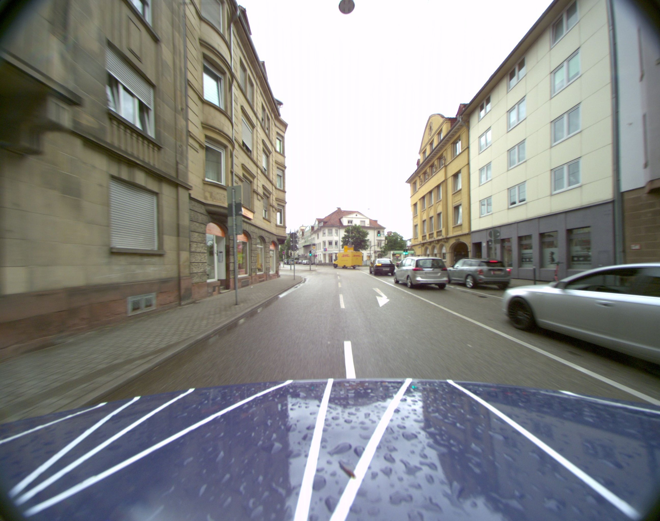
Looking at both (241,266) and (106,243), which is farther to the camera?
(241,266)

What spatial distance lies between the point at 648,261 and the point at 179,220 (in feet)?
55.9

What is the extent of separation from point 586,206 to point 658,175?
3023 mm

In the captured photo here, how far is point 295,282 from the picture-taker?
1702cm

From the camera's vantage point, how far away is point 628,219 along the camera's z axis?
9242 mm

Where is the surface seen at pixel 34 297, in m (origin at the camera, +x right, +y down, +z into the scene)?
(-4.98, 0.57, 3.89)

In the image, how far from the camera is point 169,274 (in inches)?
288

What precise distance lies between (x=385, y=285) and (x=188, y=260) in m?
10.3

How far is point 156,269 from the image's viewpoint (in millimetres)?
6810

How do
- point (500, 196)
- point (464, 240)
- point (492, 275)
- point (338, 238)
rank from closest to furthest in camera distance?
point (492, 275) < point (500, 196) < point (464, 240) < point (338, 238)

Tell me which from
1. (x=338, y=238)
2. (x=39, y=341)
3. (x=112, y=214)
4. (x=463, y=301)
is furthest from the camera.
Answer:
(x=338, y=238)

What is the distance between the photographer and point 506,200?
15.9m

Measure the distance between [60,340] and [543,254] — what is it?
1930 centimetres

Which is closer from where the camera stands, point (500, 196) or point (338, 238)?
point (500, 196)

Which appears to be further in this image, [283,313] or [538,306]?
[283,313]

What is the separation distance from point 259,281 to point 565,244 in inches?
681

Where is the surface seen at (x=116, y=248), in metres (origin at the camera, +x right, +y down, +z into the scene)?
(-5.32, -0.36, 5.75)

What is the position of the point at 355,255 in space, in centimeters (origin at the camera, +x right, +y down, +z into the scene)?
(395, -117, 3720)

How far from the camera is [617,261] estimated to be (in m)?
9.61

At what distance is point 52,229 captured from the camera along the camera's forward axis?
4.15 m

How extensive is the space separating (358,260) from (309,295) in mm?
27043

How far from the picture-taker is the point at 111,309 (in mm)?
5394

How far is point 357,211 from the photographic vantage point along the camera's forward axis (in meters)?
74.8
